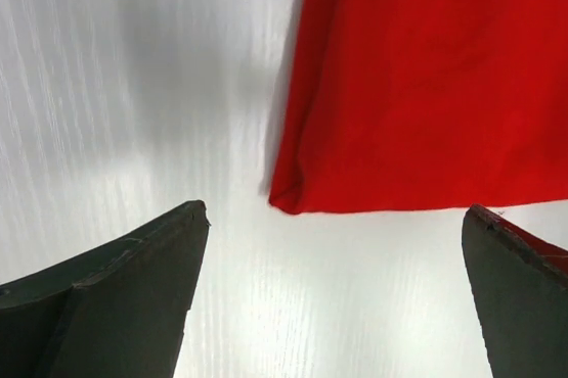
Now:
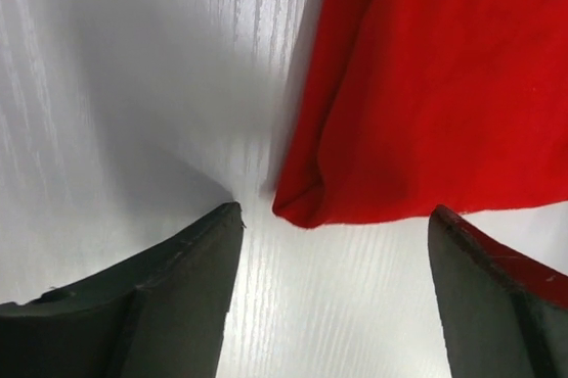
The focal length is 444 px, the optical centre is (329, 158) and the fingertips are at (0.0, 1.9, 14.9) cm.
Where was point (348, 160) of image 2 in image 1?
[324, 158]
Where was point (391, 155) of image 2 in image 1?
[358, 155]
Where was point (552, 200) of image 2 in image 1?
[517, 201]
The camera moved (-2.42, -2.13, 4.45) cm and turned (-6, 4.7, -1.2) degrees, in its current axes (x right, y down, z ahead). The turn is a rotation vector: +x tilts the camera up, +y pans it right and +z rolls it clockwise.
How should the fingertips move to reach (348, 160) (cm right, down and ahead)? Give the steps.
Same point in image 1: (324, 158)
Lens distortion: small
Without the rotation = (324, 158) rotated by (6, -4.7, 1.2) degrees = (288, 111)
Disparity in x = 288 - 348 = -60 px
Pixels from centre = 288 - 329 = -41 px
Depth = (focal length · move right - pixels from centre · move ahead) / disparity = (444 · (-2.42) - (-41) · 4.45) / (-60) = (-1074.48 - (-182.45)) / (-60) = -892.03 / (-60) = 14.9 cm
Right of the camera = (x - centre x) · depth / focal length = (348 - 329) · 14.9 / 444 = 0.6 cm
Down from the camera = (y - centre y) · depth / focal length = (160 - 158) · 14.9 / 444 = 0.1 cm
Offset = (right, down, depth) - fingertips = (0.6, 0.1, 14.9) - (0.0, 1.9, 14.9) = (0.6, -1.8, 0.0) cm
Between the fingers? maybe
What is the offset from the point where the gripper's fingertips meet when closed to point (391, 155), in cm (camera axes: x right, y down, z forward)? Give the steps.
Same point in image 1: (358, 155)
Lens distortion: small
Without the rotation = (358, 155) rotated by (6, -4.7, 1.2) degrees = (322, 109)
Disparity in x = 322 - 391 = -69 px
Pixels from centre = 322 - 329 = -7 px
Depth = (focal length · move right - pixels from centre · move ahead) / disparity = (444 · (-2.42) - (-7) · 4.45) / (-69) = (-1074.48 - (-31.15)) / (-69) = -1043.33 / (-69) = 15.1 cm
Right of the camera = (x - centre x) · depth / focal length = (391 - 329) · 15.1 / 444 = 2.1 cm
Down from the camera = (y - centre y) · depth / focal length = (155 - 158) · 15.1 / 444 = -0.1 cm
Offset = (right, down, depth) - fingertips = (2.1, -0.1, 15.1) - (0.0, 1.9, 14.9) = (2.1, -2.0, 0.2) cm
Between the fingers? no
